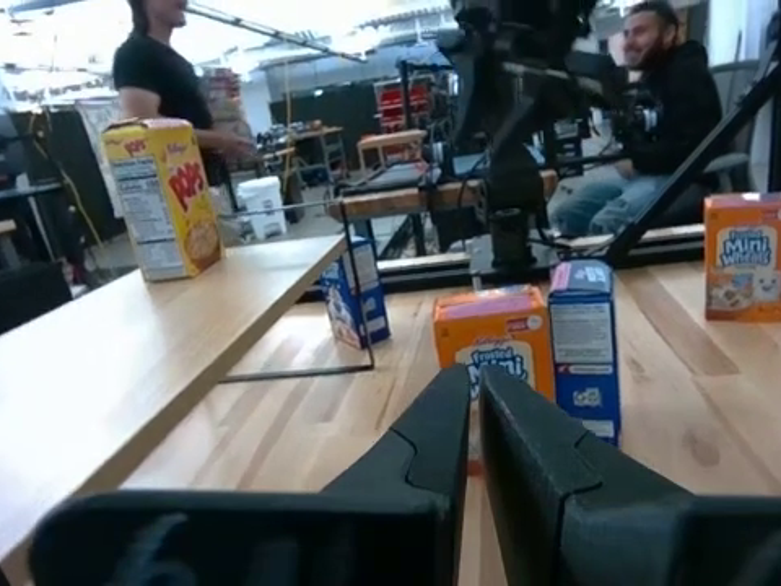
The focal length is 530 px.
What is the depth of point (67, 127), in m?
3.99
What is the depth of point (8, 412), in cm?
24.0
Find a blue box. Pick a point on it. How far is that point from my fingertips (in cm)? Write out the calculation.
Where the fingertips would meet: pixel (478, 389), depth ≈ 11.0 cm
Blue box: pixel (586, 397), depth ≈ 36.0 cm
Ahead = object depth − fingertip depth = 36.0 − 11.0 = 25.0 cm
Right of the fingertips ≈ 9.7 cm
Down from the fingertips ≈ 5.0 cm
Distance = √(ahead² + right² + down²) = √(25.0² + 9.7² + 5.0²) = 27.3 cm
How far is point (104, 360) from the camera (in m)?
0.29
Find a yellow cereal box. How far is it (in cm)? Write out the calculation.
Pixel: (150, 145)
Edge pixels: (143, 120), (187, 275)
Size in the image = √((187 − 143)² + (275 − 120)²) = 161 px
Real size ≈ 12.3 cm
Distance from the camera = focal length × real size / size in the image = 530 × 12.3 / 161 = 40.5 cm
